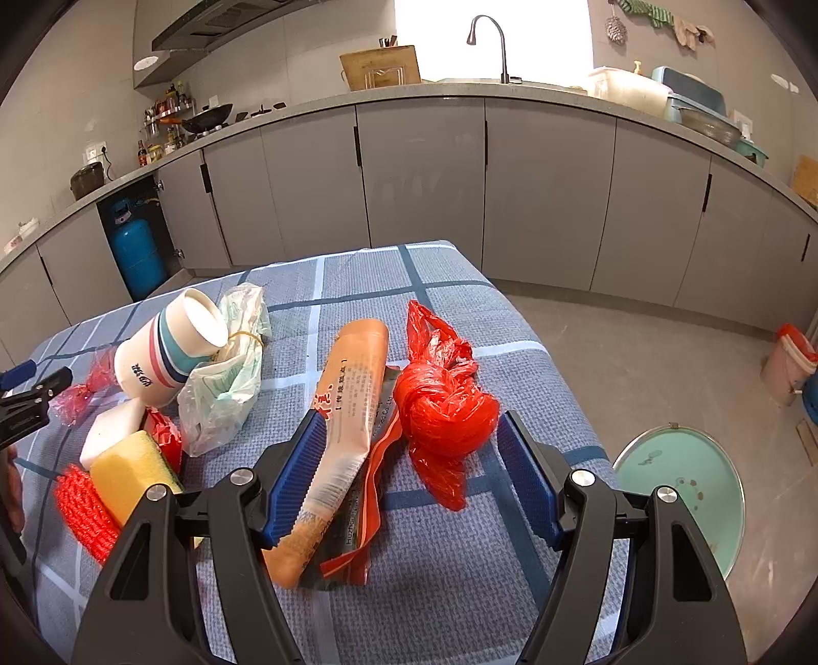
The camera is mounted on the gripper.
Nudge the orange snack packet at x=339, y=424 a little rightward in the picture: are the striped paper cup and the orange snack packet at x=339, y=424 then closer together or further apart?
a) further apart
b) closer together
a) further apart
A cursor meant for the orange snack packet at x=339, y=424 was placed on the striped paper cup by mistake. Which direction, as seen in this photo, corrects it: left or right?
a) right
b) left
a) right
